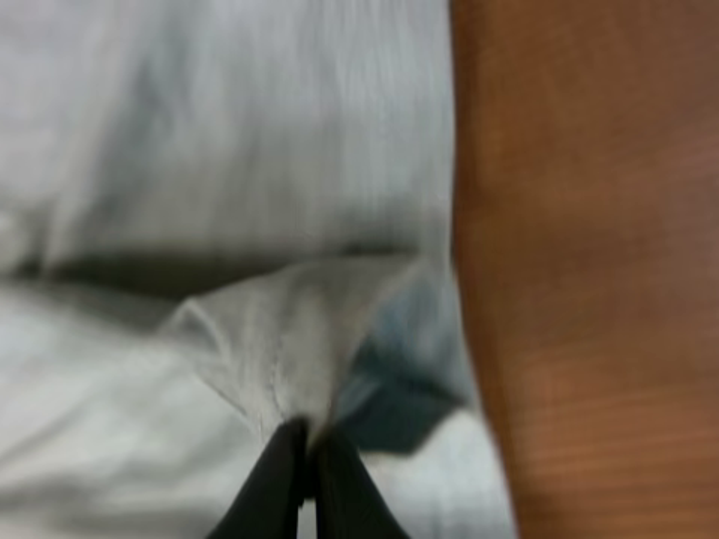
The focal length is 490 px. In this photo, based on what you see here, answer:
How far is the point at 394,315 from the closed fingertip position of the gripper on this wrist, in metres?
0.039

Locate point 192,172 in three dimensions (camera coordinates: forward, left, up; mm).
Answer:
(122, 43, 25)

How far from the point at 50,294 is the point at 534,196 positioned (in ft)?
0.491

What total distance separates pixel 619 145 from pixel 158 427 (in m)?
0.157

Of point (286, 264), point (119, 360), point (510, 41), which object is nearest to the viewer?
point (510, 41)

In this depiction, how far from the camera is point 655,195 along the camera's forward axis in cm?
10.3

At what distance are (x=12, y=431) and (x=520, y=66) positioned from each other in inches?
8.71

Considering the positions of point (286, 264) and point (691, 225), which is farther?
point (286, 264)

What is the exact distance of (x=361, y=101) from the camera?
0.105 meters

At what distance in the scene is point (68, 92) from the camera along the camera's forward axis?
0.121 metres

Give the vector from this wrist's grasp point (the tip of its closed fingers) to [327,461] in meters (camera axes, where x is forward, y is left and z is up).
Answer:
(-0.021, -0.006, 0.005)

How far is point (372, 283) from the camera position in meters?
0.118

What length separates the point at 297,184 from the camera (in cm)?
11.6

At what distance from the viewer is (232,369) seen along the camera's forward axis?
14.1 centimetres

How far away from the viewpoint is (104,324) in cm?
15.1

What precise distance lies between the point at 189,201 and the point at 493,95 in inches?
3.07

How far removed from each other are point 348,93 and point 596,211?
0.190 ft

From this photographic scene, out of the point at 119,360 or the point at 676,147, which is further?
the point at 119,360

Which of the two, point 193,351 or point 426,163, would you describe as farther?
point 193,351

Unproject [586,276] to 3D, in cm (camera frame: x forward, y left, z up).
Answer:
(11.2, -4.9, -0.1)

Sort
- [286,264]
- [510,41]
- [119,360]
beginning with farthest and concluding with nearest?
[119,360], [286,264], [510,41]

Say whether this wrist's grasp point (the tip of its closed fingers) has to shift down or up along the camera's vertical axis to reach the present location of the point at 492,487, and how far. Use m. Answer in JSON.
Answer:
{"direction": "down", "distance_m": 0.025}

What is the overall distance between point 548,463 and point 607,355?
0.118 feet

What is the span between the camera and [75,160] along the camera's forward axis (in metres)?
0.129

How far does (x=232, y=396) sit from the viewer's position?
147mm

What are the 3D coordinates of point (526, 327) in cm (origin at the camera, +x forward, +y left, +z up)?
(12.0, -3.9, -1.4)

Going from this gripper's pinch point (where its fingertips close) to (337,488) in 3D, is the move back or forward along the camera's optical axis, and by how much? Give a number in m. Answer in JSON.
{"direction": "back", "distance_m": 0.029}
